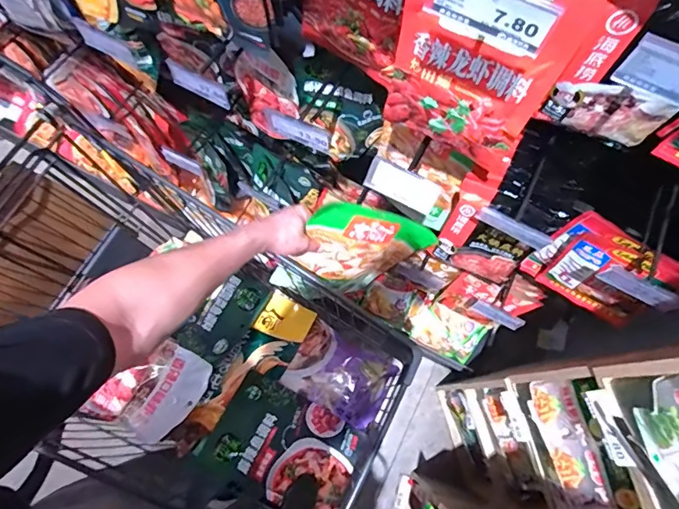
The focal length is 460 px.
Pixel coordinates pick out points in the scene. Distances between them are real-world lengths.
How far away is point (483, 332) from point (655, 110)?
2.806 feet

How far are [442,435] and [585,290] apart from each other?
2.490ft

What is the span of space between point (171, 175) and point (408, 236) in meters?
0.838

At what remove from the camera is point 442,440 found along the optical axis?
52.71 inches

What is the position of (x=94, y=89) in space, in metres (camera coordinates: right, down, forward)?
(-0.614, -0.414, 1.142)

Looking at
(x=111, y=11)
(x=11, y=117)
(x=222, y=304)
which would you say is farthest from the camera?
(x=11, y=117)

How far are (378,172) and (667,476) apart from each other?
485 millimetres

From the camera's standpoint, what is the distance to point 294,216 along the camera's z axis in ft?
2.169

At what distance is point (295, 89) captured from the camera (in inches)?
31.57

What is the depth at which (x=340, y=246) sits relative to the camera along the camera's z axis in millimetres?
722

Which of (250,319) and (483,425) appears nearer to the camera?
(250,319)

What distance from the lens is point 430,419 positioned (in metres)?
1.357

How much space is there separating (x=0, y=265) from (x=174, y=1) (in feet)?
1.668

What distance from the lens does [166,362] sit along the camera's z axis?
0.888 m

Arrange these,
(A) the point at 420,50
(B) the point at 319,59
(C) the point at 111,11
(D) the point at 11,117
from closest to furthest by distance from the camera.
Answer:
(A) the point at 420,50 < (C) the point at 111,11 < (B) the point at 319,59 < (D) the point at 11,117

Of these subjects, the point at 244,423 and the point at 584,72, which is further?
the point at 244,423

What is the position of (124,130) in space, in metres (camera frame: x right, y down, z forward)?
(-0.535, -0.308, 1.133)

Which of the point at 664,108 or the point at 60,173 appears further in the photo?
the point at 60,173

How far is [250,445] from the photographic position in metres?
0.819

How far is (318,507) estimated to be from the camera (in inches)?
24.38

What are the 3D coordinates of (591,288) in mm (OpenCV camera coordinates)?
(413, 56, 745)

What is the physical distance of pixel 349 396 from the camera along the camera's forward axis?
2.855ft

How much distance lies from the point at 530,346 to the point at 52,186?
54.18 inches
